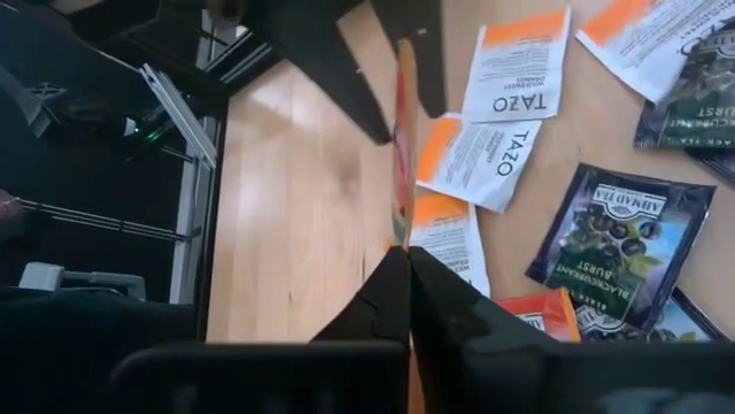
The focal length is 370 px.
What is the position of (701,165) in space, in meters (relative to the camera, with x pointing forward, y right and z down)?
(0.186, 0.171, -0.021)

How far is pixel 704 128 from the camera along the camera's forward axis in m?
0.18

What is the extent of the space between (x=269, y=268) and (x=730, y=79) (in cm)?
36.3

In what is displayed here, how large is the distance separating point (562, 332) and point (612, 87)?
148 millimetres

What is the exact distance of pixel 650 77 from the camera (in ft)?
0.68

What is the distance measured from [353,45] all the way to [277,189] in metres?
0.17

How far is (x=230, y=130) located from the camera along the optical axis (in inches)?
20.20

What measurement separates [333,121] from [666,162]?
0.27 metres

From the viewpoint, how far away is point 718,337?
0.17 meters

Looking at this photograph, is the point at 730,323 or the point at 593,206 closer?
the point at 730,323

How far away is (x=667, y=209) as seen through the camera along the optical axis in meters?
0.19

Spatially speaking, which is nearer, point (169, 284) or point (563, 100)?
point (563, 100)

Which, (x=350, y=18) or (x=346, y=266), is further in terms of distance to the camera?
(x=350, y=18)

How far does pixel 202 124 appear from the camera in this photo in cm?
51.7

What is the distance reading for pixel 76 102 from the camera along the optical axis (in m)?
0.58

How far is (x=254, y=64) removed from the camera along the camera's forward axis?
48.5 centimetres

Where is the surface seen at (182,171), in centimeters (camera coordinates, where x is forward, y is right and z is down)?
(246.4, -121.2, -22.7)

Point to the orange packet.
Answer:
[402, 224]
